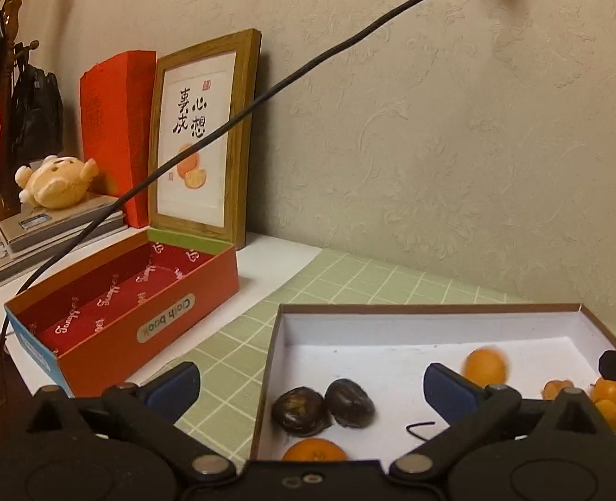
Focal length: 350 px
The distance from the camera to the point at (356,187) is 48.0 cm.
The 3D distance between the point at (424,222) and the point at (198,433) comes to 37.0 cm.
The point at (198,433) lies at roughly 21.2 cm from the camera.
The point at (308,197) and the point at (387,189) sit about 12.8 cm from each other.
